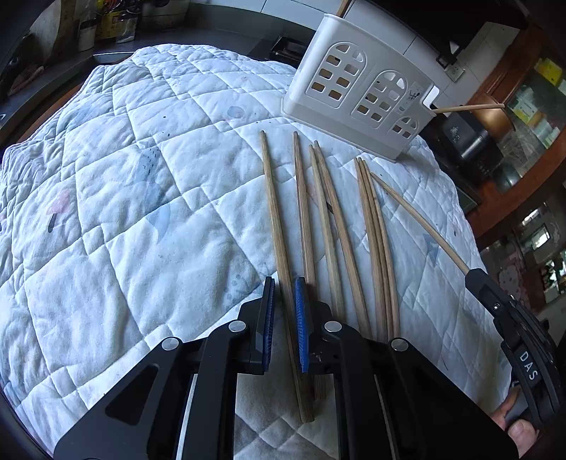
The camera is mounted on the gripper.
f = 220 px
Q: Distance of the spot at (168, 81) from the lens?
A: 8.2 inches
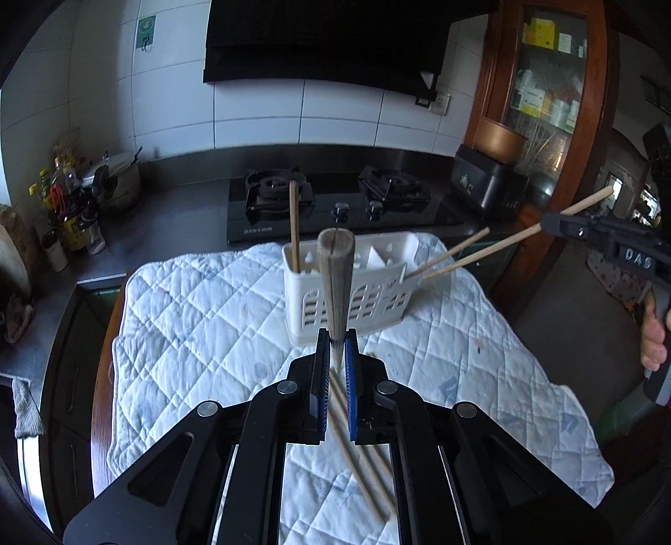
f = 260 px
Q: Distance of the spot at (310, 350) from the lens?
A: 14.5 inches
